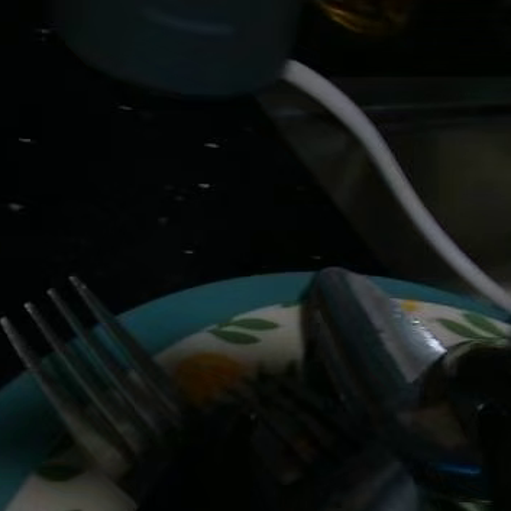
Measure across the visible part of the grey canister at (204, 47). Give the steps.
Physical size ~ 9.0 cm
Opposite edges: (70, 47), (290, 47)
Apparent size = 290 - 70 = 220 px
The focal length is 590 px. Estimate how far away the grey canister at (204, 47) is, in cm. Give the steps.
Depth = focal length * physical size / apparent size = 590 * 9.0 / 220 = 24.1 cm
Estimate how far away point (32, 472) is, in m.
0.10
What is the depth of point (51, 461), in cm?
10.1
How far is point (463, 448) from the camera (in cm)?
11.1
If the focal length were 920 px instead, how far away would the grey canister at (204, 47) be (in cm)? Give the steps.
Depth = focal length * physical size / apparent size = 920 * 9.0 / 220 = 37.6 cm
